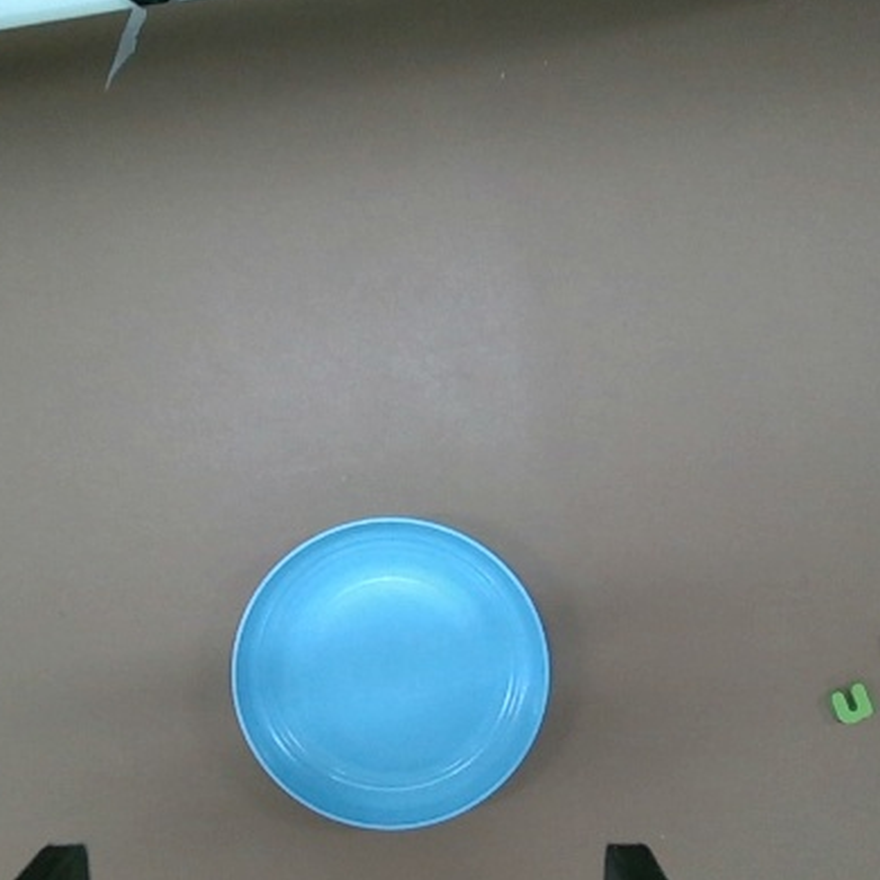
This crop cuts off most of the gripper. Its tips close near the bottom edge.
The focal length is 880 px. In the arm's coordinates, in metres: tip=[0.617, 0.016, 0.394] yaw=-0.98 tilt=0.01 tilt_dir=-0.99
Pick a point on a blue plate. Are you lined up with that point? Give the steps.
Blue plate: pixel (390, 653)
Spot straight below the gripper: (385, 577)
Gap right in the picture ≈ 0.003 m
Gap up in the picture ≈ -0.050 m
Picture right, in the arm's axes = (cos(yaw), sin(yaw)) = (cos(-0.98), sin(-0.98)) = (0.557, -0.830)
Picture up, in the arm's axes = (-sin(yaw), cos(yaw)) = (0.830, 0.557)
Move = gap right × picture right + gap up × picture up = 0.003 × (0.557, -0.830) + (-0.050) × (0.830, 0.557) = (-0.040, -0.030) m
Goal = tip + move = (0.617, 0.016) + (-0.040, -0.030) = (0.577, -0.014) m
Length of the move = √((-0.040)² + (-0.030)²) = 0.050 m
Lined up (within 0.02 m)? 0.050 ≥ 0.02, so no
